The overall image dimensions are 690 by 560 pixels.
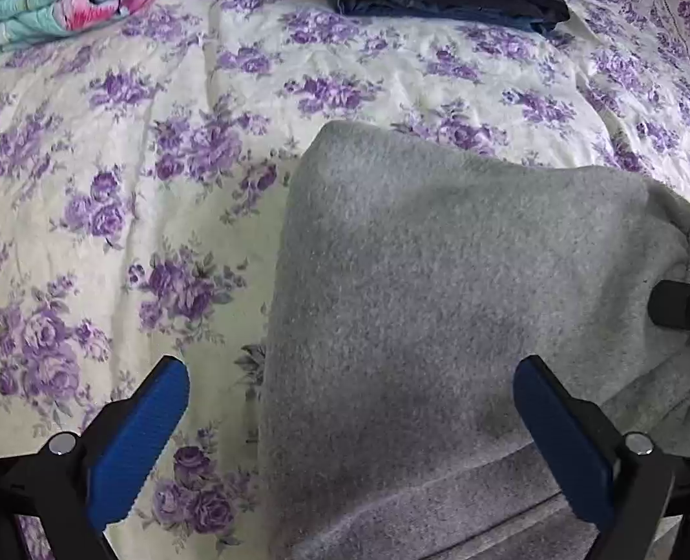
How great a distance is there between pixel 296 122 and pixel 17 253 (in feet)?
0.637

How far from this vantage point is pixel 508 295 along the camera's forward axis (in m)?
0.125

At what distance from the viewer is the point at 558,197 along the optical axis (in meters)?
0.129

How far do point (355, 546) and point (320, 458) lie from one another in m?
0.032

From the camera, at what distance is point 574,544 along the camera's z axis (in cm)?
9.7

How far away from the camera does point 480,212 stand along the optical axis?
133 millimetres

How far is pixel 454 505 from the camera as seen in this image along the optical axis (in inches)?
4.41

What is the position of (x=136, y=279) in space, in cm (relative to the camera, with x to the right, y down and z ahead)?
(-10.8, 0.1, 18.7)

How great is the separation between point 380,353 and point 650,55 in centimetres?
56.9

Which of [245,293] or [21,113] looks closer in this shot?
[245,293]

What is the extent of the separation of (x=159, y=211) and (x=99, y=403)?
0.360 ft

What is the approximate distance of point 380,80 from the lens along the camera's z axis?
0.845 feet

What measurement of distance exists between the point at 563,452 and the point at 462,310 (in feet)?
0.194

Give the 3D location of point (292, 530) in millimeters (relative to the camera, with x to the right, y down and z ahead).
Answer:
(-17, 81, 110)

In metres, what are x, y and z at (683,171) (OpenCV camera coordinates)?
(0.313, -0.092, 0.257)

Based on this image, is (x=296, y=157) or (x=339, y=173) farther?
(x=296, y=157)

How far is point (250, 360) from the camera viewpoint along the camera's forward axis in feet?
0.585

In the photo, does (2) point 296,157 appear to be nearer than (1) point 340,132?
No

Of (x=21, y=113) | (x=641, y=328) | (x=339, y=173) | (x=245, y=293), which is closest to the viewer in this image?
(x=641, y=328)

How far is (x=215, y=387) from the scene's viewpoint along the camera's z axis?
0.564 ft

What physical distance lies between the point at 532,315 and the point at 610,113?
0.278 m

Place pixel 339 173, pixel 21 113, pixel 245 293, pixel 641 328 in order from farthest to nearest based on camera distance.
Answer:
pixel 21 113, pixel 245 293, pixel 339 173, pixel 641 328

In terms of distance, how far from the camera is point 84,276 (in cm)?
17.8
